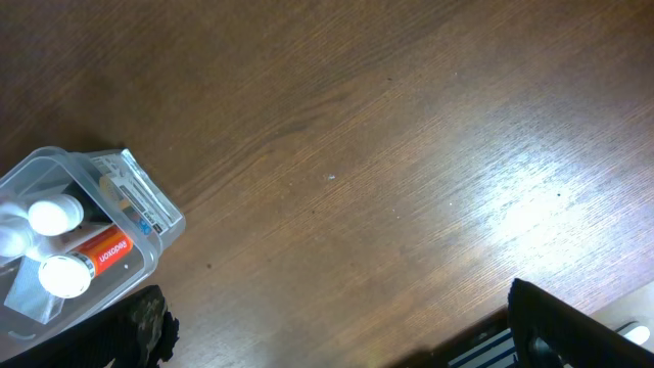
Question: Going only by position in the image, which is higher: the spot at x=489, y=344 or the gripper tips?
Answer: The gripper tips.

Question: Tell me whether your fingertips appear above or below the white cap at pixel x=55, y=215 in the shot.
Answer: Below.

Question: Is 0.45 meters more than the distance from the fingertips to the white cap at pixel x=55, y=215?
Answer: Yes.

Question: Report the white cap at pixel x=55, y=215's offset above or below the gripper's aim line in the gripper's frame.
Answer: 0.056 meters down.

